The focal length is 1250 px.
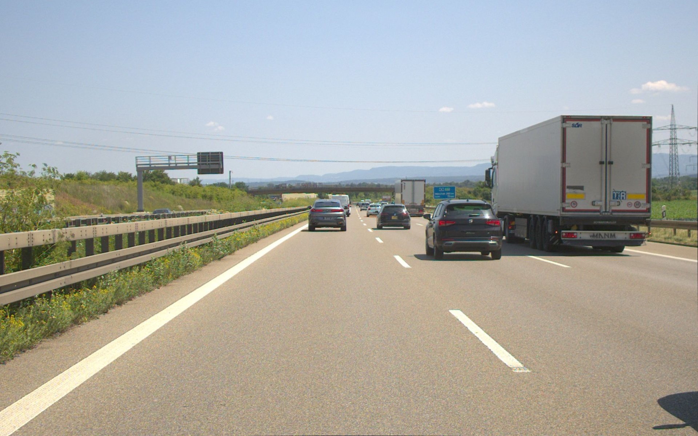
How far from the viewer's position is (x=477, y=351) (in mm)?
12763

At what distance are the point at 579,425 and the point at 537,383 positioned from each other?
194cm

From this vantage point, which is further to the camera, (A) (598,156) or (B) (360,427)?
(A) (598,156)

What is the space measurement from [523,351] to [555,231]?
2664 cm

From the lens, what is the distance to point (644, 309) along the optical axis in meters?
17.7

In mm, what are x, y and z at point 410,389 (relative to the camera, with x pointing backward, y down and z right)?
(-10217, 1435, 528)

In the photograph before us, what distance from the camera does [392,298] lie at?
64.2 feet

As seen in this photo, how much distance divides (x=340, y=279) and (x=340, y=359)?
12406mm

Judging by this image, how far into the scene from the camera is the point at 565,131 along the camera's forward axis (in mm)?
36588

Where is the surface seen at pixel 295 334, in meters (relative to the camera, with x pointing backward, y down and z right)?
(-14.51, 1.39, -0.60)

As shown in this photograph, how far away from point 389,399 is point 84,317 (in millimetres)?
6057

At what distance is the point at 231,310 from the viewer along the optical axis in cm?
1760

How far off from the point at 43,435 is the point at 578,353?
20.4 feet

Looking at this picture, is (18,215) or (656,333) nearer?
(656,333)

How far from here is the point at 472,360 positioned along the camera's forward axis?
12066mm

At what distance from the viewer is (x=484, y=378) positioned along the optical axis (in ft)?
35.7

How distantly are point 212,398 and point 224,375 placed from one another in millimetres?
1238

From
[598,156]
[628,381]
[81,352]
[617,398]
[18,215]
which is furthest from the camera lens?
[598,156]

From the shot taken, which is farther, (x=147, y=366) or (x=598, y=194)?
(x=598, y=194)

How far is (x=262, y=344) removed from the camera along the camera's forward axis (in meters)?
13.6

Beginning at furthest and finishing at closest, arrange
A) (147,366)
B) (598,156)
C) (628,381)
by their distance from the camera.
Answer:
(598,156)
(147,366)
(628,381)

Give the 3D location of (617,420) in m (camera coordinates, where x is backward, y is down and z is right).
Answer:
(-8.84, 1.46, 1.92)

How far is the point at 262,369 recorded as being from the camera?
11.4m
